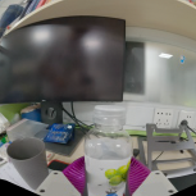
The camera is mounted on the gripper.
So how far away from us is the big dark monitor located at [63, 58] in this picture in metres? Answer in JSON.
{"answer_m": 0.354}
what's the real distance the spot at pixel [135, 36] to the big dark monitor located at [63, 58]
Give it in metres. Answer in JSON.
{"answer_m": 0.298}
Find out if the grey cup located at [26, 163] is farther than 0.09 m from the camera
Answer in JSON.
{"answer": true}
